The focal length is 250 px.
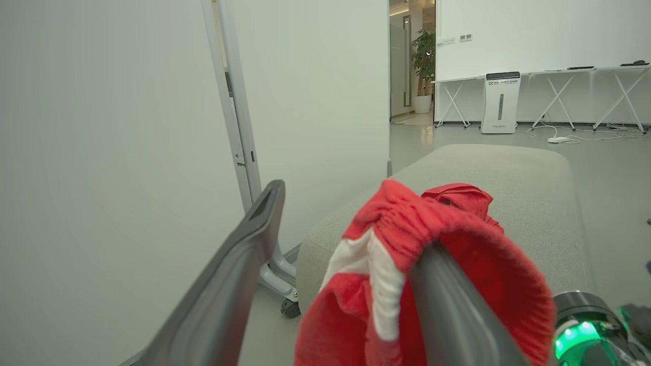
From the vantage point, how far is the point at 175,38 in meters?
0.589

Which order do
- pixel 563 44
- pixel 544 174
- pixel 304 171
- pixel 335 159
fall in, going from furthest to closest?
pixel 563 44
pixel 335 159
pixel 304 171
pixel 544 174

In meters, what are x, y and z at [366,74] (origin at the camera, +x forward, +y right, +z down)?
(1.214, 0.198, -0.492)

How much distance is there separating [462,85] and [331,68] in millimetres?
3042

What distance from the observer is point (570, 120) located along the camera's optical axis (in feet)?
9.008

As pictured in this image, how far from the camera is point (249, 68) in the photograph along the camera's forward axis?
2.457 feet

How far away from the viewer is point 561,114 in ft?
9.158

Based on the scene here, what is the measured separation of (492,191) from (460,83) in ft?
10.825

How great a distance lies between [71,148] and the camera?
474 millimetres

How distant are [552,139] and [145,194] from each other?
11.122ft

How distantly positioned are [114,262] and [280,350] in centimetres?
46.8

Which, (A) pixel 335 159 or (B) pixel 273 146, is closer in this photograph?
(B) pixel 273 146

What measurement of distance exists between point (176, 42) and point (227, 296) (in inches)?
28.44

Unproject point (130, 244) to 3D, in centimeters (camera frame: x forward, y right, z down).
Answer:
(57.2, -45.9, 16.1)

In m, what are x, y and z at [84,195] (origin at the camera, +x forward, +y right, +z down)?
(0.498, -0.501, 0.042)

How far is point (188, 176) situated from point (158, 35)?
0.344 metres

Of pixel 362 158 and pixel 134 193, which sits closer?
pixel 134 193

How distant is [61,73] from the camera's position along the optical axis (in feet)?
1.462

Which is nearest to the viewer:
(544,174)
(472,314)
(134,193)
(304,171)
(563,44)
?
(472,314)

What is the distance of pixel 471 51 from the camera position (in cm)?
308.5

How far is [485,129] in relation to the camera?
295.8 centimetres

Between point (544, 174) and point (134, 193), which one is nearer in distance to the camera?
point (134, 193)

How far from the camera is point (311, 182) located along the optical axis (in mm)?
1023
